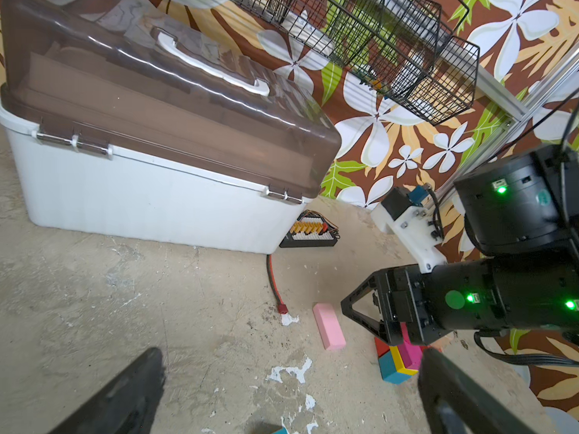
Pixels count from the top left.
Operator: Which one is farther, camera-wise: pixel x=294, y=282 or pixel x=14, y=233?
Robot: Pixel x=294, y=282
Operator: which is nearer, pixel x=34, y=339 or pixel x=341, y=380
Robot: Pixel x=34, y=339
Operator: Camera-to-pixel x=2, y=311 range in m?
Robot: 0.236 metres
Operator: Camera distance of pixel x=308, y=84 in m?
Robot: 0.531 metres
Operator: what is distance of pixel x=128, y=49 to the camera
[m]
Robot: 0.214 metres
Operator: How far do you reckon pixel x=2, y=311 is from pixel x=14, y=233 in m?
Robot: 0.088 metres
Operator: what's the real distance pixel x=34, y=339 to pixel x=308, y=84
[m]
Robot: 0.536 metres
